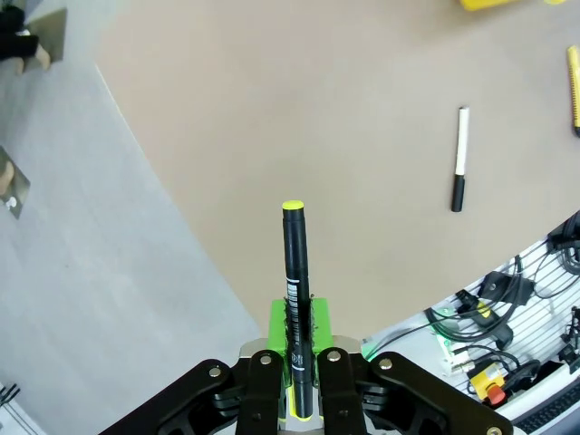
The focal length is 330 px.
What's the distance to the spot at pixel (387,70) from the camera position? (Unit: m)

0.358 m

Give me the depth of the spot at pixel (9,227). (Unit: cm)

147.9 cm

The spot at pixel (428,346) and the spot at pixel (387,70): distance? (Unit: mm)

515 mm

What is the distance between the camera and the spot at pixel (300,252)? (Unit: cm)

14.7 cm

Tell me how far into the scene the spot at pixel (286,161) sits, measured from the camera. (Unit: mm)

403 mm

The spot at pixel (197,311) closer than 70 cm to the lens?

no

